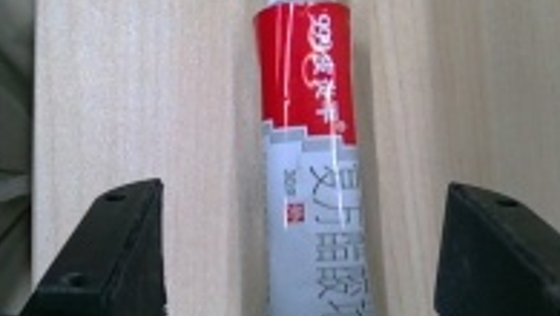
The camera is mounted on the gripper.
the surface at (403, 173) ↔ the surface at (44, 47) distance ... 0.091 metres.
depth of the surface at (44, 47) ... 0.151 metres.
farther from lens, the surface at (280, 176) or the surface at (170, 1) ... The surface at (170, 1).
distance camera to the surface at (483, 228) ... 0.088 metres.
the surface at (225, 305) camera range ... 0.140 metres.
the surface at (403, 173) camera range ... 0.144 metres.
dist the surface at (483, 228) to the surface at (251, 188) ... 0.066 metres.
